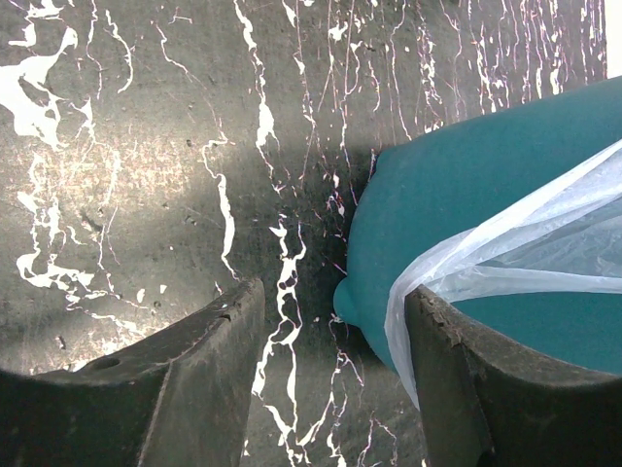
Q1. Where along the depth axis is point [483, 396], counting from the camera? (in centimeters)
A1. 6.7 centimeters

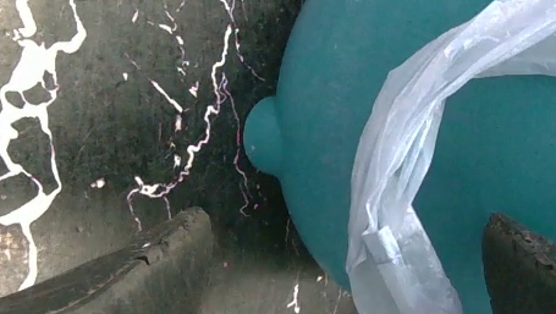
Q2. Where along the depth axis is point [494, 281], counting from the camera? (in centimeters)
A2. 13.0 centimeters

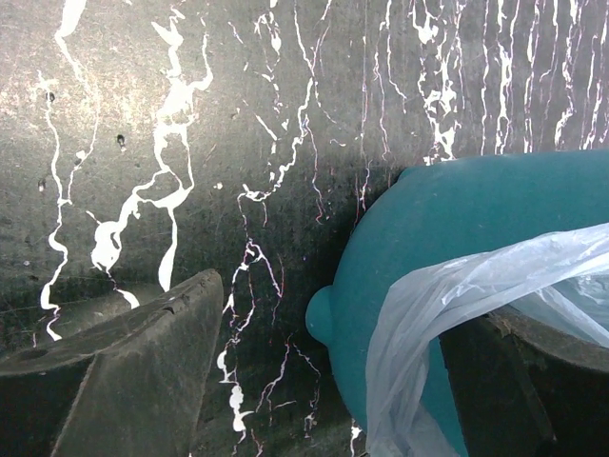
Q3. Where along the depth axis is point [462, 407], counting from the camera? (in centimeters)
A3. 11.4 centimeters

